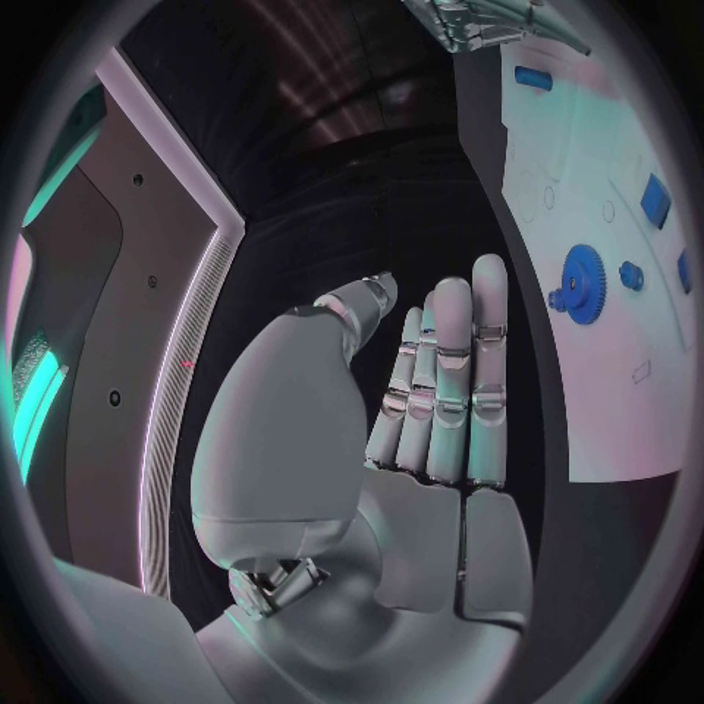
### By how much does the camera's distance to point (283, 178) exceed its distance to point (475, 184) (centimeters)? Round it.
approx. 54 cm

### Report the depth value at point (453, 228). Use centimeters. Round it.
approx. 75 cm

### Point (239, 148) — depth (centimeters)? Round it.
approx. 114 cm

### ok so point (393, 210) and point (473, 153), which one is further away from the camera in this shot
point (393, 210)

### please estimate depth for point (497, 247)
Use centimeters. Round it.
approx. 64 cm

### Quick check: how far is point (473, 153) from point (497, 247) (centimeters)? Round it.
approx. 35 cm

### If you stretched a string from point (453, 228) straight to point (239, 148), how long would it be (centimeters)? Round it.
approx. 169 cm

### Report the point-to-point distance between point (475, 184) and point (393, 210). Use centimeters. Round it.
approx. 46 cm

